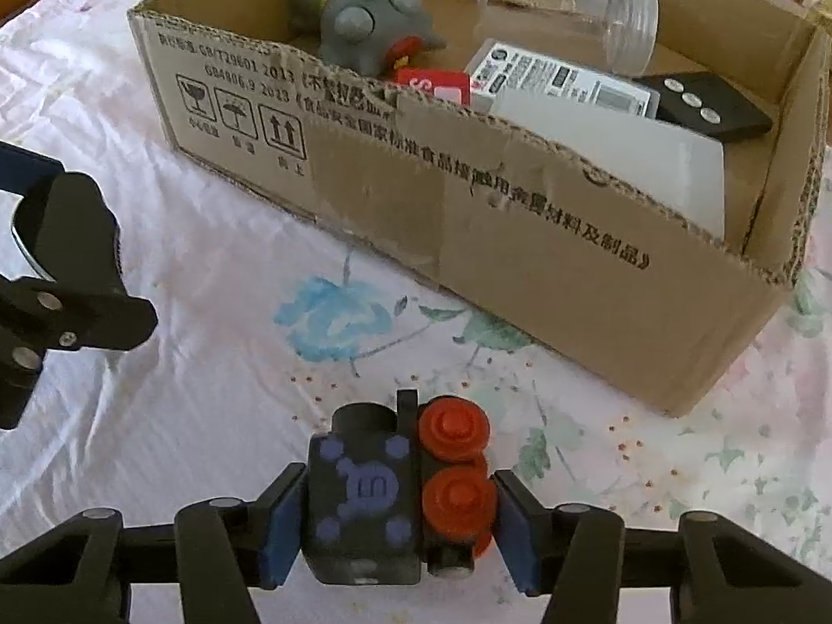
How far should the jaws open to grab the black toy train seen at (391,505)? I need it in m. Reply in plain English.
The black toy train seen at (391,505) is roughly 0.042 metres across.
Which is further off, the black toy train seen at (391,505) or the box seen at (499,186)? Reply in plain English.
Of the black toy train seen at (391,505) and the box seen at (499,186), the more distant from the viewpoint is the box.
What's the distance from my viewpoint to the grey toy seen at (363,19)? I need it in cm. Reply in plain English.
The camera is separated from the grey toy seen at (363,19) by 21.8 centimetres.
